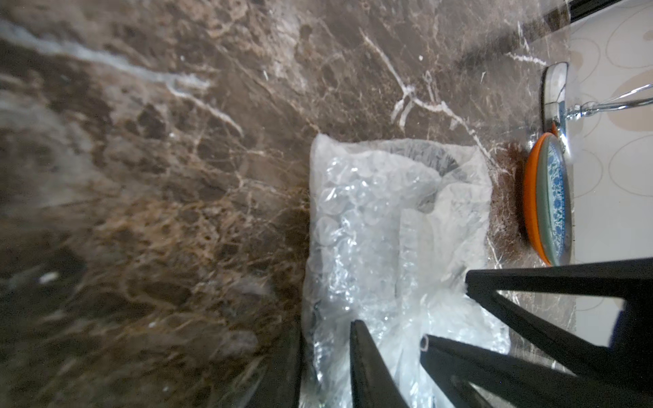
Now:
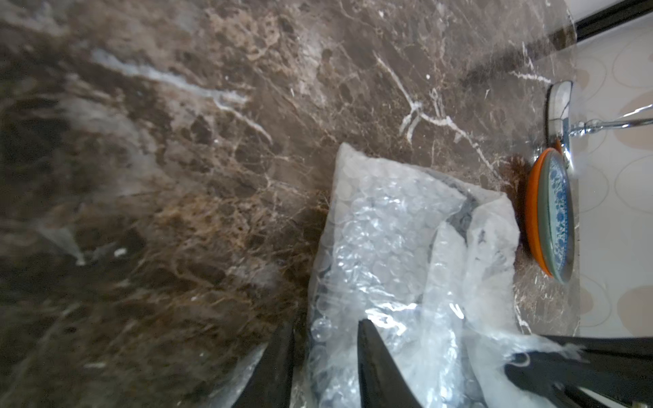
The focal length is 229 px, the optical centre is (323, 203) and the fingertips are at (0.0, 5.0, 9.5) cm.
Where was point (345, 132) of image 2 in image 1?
[330, 120]
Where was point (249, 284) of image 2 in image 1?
[221, 301]
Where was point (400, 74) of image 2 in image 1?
[391, 55]
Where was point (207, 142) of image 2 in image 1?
[160, 136]
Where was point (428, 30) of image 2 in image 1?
[419, 6]
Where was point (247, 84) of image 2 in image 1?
[208, 65]
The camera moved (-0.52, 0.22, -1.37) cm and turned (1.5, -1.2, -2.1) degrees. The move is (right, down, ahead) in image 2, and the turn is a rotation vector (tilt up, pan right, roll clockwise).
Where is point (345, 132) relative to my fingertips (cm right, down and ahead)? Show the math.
Same point in image 1: (330, 120)
Lens distortion: small
Corrected for the turn = (330, 120) rotated by (-1.5, 1.2, 2.1) degrees = (338, 127)
Disparity in x = 338 - 345 = -7 px, too small to triangulate
Estimated depth ≈ 12.7 cm
Right of the camera ≈ 1.2 cm
Down from the camera ≈ -3.7 cm
Offset = (right, down, depth) - fingertips = (1.2, -3.7, 12.7) - (0.0, 5.0, 9.5) = (1.2, -8.7, 3.2) cm
Between the fingers? no
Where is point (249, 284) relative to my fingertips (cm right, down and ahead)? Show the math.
Same point in image 1: (221, 301)
Lens distortion: small
Corrected for the turn = (221, 301) rotated by (-1.5, 1.2, 2.1) degrees = (222, 303)
Disparity in x = 222 - 249 = -27 px
Pixels from centre = 222 - 323 = -101 px
Depth = (focal length * move right - pixels from centre * move ahead) / disparity = (229 * (-0.52) - (-101) * (-1.37)) / (-27) = (-119.08 - 138.37) / (-27) = -257.45 / (-27) = 9.5 cm
Right of the camera ≈ -3.1 cm
Down from the camera ≈ 3.1 cm
Offset = (right, down, depth) - fingertips = (-3.1, 3.1, 9.5) - (0.0, 5.0, 9.5) = (-3.1, -1.9, 0.0) cm
Between the fingers? maybe
